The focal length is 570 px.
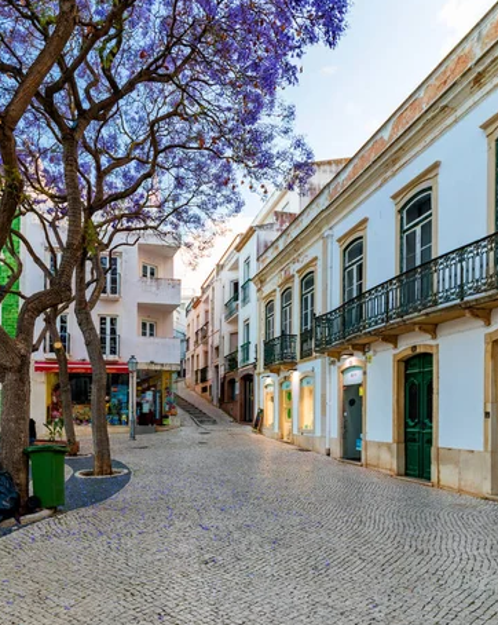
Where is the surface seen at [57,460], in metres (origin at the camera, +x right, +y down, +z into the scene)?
(-2.65, 2.04, 7.90)

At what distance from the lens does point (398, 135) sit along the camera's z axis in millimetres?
12622

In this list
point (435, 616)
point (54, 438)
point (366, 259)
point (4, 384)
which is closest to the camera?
point (435, 616)

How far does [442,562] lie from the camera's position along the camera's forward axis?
227 inches

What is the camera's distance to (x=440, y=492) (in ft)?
33.7

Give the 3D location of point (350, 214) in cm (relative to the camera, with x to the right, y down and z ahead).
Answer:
(279, -273, 1587)

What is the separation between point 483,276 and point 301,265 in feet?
35.3

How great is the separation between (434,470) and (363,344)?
13.4 feet

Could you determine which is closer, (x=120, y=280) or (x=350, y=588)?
(x=350, y=588)

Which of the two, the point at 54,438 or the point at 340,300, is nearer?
the point at 340,300

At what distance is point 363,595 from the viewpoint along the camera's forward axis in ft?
15.7

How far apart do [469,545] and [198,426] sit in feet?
73.2

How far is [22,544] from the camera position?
6.32 metres

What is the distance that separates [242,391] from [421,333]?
68.5 ft

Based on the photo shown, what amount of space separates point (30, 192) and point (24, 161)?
4.58 meters

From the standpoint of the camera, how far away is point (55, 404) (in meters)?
24.2

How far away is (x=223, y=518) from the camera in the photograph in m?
7.74

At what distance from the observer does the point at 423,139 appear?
11.8m

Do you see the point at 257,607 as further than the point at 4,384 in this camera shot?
No

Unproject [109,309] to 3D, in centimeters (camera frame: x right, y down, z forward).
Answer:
(-621, -16, 2530)

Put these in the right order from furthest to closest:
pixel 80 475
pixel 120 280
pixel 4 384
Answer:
1. pixel 120 280
2. pixel 80 475
3. pixel 4 384

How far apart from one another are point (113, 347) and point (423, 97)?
17321 millimetres

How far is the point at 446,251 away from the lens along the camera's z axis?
10759mm
